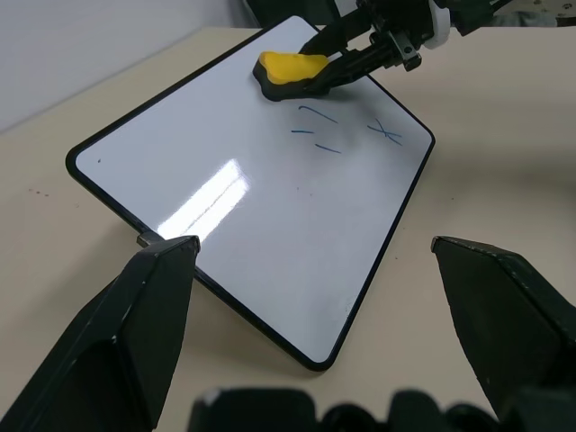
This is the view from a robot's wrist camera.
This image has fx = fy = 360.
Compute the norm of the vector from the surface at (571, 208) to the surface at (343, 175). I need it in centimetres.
18.2
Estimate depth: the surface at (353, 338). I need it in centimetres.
22.1
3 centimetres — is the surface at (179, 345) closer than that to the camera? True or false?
false
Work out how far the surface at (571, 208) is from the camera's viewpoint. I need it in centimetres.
27.6
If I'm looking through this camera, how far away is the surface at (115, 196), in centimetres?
18.9
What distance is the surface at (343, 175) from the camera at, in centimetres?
27.7
